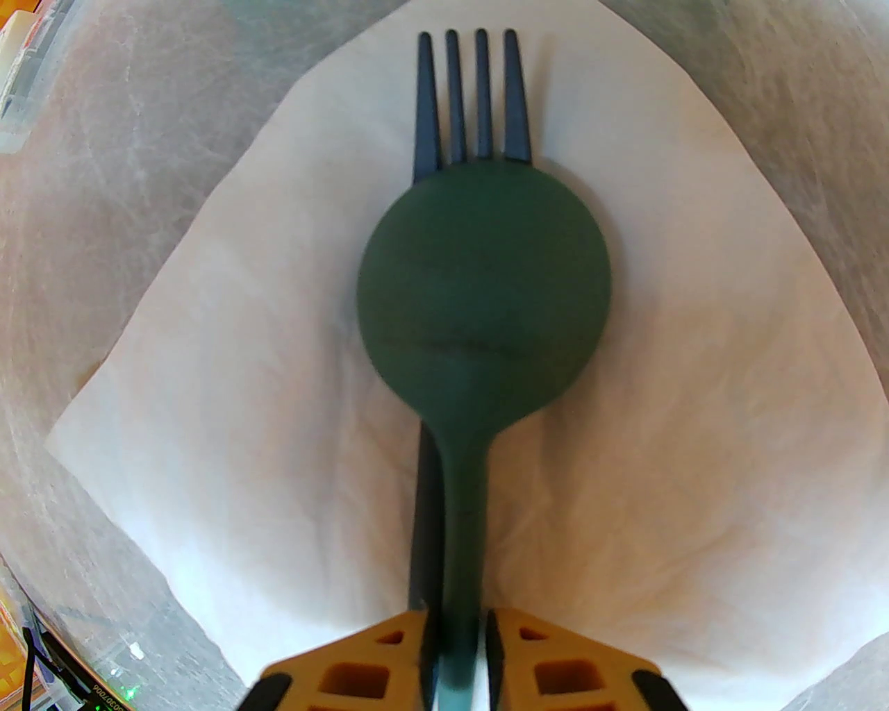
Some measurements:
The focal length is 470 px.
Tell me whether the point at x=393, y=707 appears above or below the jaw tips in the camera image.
Below
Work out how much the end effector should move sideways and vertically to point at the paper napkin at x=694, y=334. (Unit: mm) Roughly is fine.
41 mm right, then 58 mm up
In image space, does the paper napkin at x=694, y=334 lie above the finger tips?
Yes
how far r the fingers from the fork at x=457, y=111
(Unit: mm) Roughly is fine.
About 101 mm
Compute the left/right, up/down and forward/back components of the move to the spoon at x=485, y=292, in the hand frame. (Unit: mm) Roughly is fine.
3 mm right, then 63 mm up, then 16 mm forward
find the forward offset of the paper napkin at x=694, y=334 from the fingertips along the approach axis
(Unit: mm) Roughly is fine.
About 13 mm
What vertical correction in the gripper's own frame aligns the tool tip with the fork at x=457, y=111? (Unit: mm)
95 mm up
